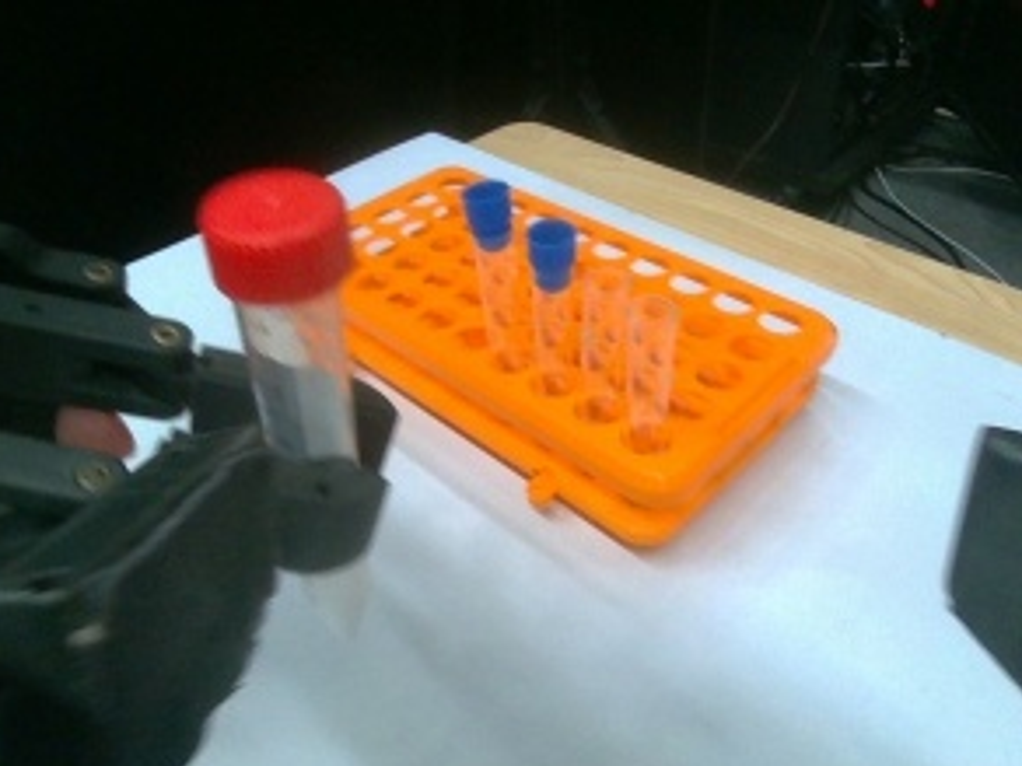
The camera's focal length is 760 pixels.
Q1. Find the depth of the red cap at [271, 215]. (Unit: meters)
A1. I'd estimate 0.106 m.

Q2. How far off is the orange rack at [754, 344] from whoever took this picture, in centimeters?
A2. Estimated at 30.6 cm.

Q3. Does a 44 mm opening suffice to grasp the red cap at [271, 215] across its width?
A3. Yes.

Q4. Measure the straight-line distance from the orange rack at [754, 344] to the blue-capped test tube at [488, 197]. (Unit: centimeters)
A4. About 12.6 cm.

